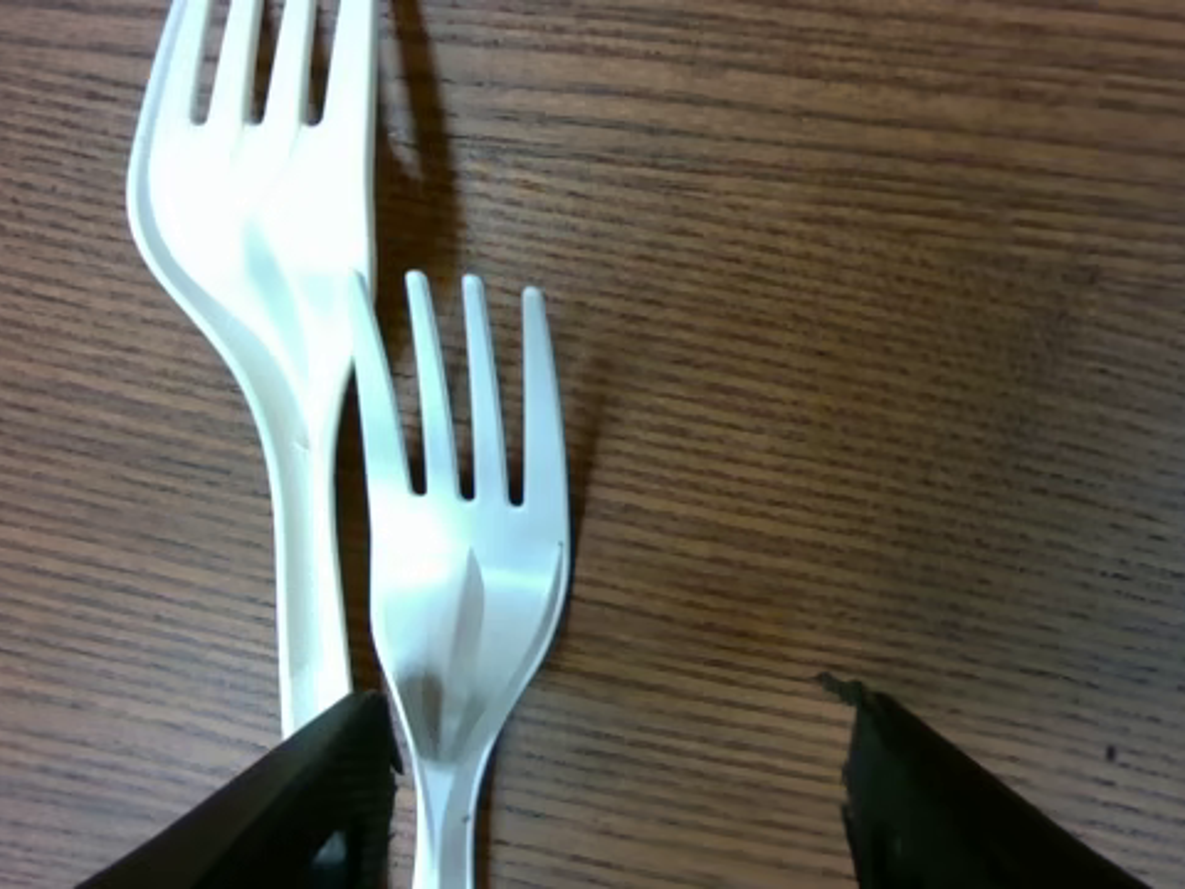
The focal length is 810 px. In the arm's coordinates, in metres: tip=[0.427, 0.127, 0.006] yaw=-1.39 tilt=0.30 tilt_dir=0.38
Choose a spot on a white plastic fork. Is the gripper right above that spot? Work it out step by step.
White plastic fork: at (467, 551)
Where the gripper would land: (626, 668)
Gap right in the picture ≈ -0.021 m
Gap up in the picture ≈ 0.017 m
Picture right, in the arm's axes = (cos(yaw), sin(yaw)) = (cos(-1.39), sin(-1.39)) = (0.180, -0.984)
Picture up, in the arm's axes = (-sin(yaw), cos(yaw)) = (0.984, 0.180)
Move = gap right * picture right + gap up * picture up = -0.021 * (0.180, -0.984) + 0.017 * (0.984, 0.180) = (0.013, 0.024) m
Goal = tip + move = (0.427, 0.127) + (0.013, 0.024) = (0.440, 0.151) m
Length of the move = sqrt(0.013^2 + 0.024^2) = 0.027 m
Lined up (within 0.02 m)? 0.027 >= 0.02, so no
